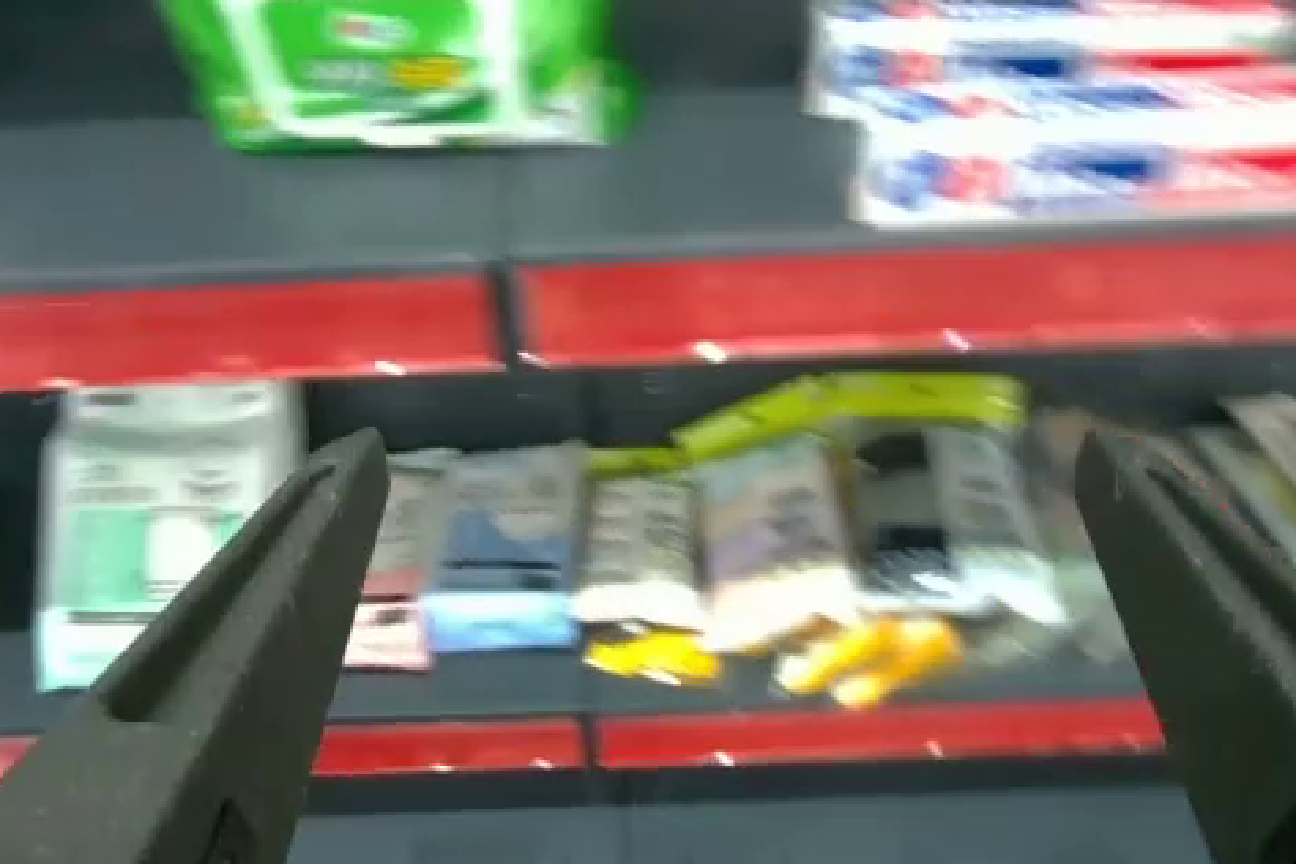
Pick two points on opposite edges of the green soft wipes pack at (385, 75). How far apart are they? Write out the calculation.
Physical size ≈ 19.5 cm
Edge pixels: (192, 75), (624, 75)
Apparent size = 624 - 192 = 432 px
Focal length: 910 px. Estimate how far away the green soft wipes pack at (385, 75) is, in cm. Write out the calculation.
Depth = focal length · physical size / apparent size = 910 · 19.5 / 432 = 41.1 cm
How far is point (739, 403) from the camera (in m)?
0.800
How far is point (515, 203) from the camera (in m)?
0.399
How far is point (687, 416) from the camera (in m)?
0.810
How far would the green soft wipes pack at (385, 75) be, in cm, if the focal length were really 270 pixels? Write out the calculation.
Depth = focal length · physical size / apparent size = 270 · 19.5 / 432 = 12.2 cm
